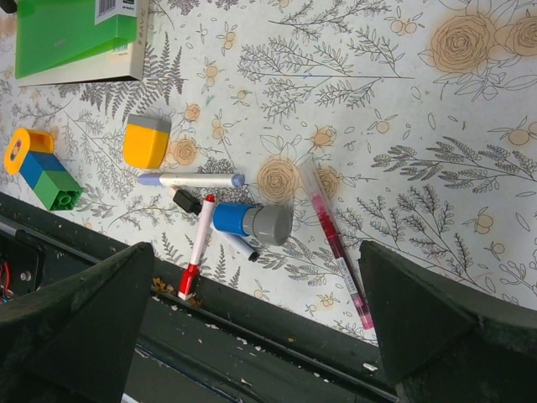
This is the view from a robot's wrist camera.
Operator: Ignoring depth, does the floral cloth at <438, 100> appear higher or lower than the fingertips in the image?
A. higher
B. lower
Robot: A.
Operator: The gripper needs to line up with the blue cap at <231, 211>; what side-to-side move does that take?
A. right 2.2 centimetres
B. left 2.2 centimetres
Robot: B.
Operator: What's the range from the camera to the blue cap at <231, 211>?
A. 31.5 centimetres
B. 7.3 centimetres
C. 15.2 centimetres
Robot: A.
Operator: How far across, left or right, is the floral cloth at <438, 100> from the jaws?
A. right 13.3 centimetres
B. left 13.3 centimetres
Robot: A.
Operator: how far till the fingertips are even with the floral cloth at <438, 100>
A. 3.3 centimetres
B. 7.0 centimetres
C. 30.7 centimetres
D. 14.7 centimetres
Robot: D.
